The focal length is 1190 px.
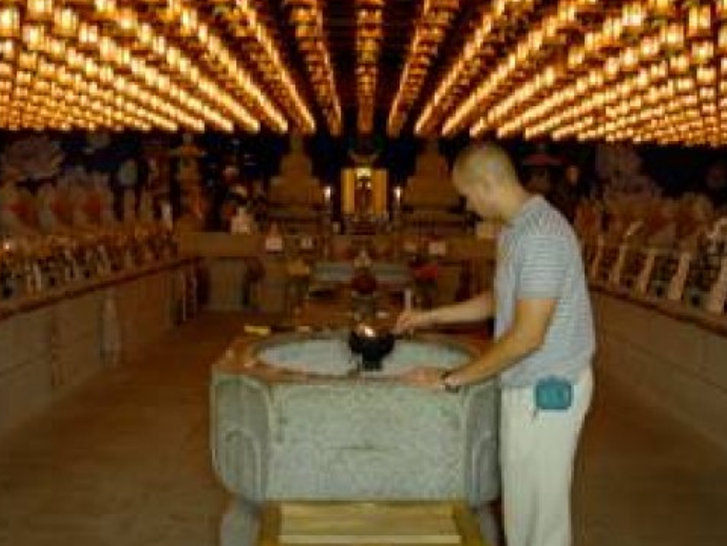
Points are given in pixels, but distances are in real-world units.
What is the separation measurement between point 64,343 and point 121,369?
121cm

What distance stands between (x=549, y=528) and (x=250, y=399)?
90cm

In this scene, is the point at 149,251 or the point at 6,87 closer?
the point at 149,251

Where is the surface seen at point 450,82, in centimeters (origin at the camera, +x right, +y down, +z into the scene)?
(154, -337, 2110)

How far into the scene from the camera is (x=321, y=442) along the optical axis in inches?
131

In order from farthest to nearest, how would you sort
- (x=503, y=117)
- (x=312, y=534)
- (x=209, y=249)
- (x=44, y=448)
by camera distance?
(x=503, y=117), (x=209, y=249), (x=44, y=448), (x=312, y=534)

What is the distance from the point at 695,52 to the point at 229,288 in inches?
254

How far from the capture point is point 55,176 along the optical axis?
96.0ft

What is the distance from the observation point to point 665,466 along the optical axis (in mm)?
6031

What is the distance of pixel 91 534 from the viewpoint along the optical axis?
15.3ft

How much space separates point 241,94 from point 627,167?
15.0m

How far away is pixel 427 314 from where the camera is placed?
3.72 m

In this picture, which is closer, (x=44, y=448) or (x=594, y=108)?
(x=44, y=448)

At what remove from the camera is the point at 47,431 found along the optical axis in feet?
22.3

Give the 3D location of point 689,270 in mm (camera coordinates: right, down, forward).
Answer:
(2212, -15, 8060)

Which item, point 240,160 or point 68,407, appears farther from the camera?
point 240,160

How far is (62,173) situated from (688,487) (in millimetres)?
25644

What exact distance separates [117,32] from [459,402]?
9.21 meters

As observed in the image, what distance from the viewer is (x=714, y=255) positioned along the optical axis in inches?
302

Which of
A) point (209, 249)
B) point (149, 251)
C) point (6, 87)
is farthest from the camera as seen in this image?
point (6, 87)

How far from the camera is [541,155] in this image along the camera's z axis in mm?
26856

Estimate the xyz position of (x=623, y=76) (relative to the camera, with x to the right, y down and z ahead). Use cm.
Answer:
(347, -262, 1590)

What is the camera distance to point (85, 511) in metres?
5.03
